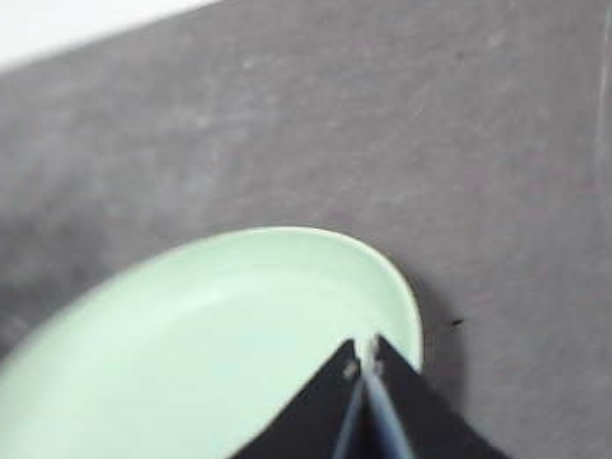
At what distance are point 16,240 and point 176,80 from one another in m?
0.208

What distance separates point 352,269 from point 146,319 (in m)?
0.107

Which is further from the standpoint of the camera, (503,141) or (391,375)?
(503,141)

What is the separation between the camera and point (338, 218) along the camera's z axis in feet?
1.338

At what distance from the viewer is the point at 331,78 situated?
556 millimetres

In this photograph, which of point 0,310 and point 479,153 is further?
point 0,310

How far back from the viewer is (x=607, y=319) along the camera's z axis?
283mm

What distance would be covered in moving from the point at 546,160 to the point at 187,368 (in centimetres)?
19.3

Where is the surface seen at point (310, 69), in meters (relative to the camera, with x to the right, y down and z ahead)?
(0.003, -0.118, 0.583)

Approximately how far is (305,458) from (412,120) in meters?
0.386

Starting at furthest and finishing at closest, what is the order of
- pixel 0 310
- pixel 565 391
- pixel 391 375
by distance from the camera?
pixel 0 310 > pixel 565 391 > pixel 391 375

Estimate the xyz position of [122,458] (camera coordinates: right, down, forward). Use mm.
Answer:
(-72, 90, 322)

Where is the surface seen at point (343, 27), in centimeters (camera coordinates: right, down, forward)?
(3.0, -16.1, 62.3)

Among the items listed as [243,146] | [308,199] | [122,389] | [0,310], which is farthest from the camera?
[243,146]

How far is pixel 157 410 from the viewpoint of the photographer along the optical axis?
0.335 metres

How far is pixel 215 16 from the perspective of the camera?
77.6 centimetres

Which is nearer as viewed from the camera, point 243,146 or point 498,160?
point 498,160

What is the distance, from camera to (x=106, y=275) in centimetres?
45.3

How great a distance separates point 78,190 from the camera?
1.838 feet

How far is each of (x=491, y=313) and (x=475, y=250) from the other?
0.138ft

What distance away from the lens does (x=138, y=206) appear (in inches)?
19.96

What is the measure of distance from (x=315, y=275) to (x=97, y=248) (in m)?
0.183

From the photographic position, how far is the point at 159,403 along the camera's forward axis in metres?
0.339
